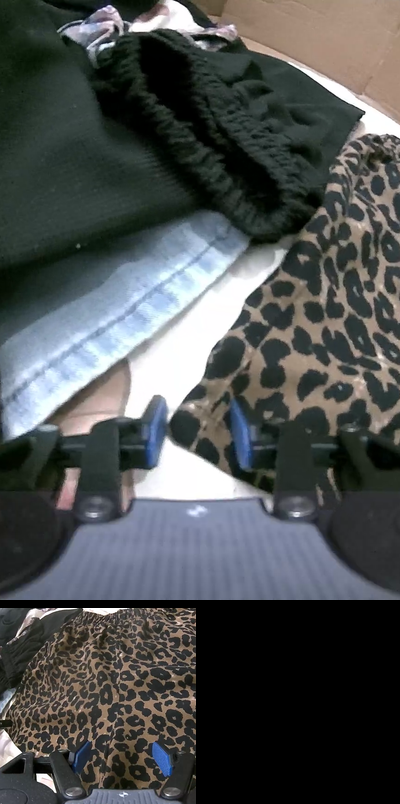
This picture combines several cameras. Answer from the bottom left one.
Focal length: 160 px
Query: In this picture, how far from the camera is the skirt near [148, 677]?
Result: Approx. 25.0 centimeters.
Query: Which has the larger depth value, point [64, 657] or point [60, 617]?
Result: Point [60, 617].
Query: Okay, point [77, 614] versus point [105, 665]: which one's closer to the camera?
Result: Point [105, 665].
